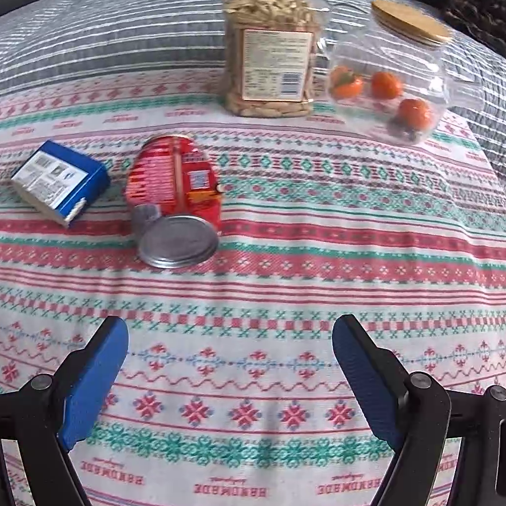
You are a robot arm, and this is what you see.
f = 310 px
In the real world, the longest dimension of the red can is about 0.092 m.
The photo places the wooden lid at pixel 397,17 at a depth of 0.179 m.
